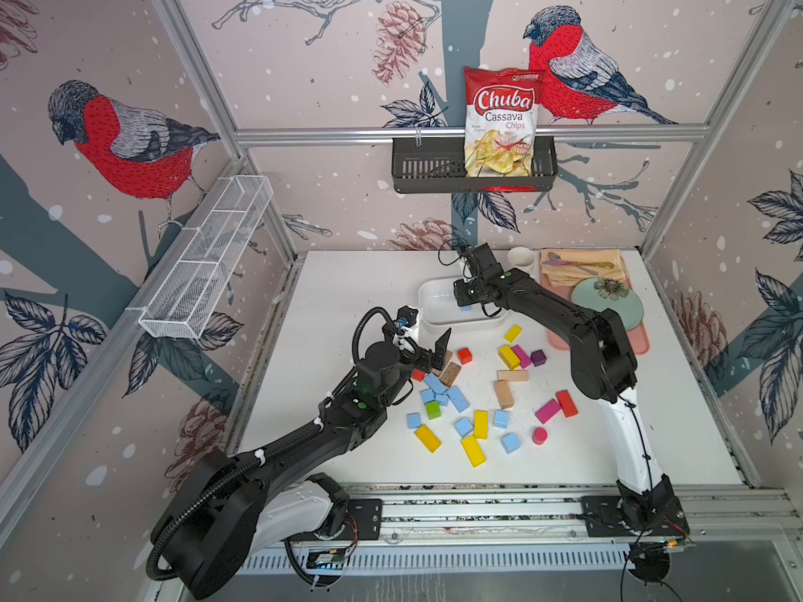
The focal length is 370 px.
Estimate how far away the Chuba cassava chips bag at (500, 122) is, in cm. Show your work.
True span ≈ 16.6 cm
Edge pixels: (464, 121), (536, 123)
Apparent span = √((536 − 464)² + (123 − 121)²) = 72 px
Depth = focal length × true span ÷ apparent span = 370 × 16.6 ÷ 72 = 85.3 cm
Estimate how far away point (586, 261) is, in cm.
118.0
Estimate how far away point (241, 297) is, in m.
1.01
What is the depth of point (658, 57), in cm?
83.6
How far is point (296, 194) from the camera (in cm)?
108.9
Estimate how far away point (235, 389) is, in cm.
96.5
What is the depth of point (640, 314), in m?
1.04
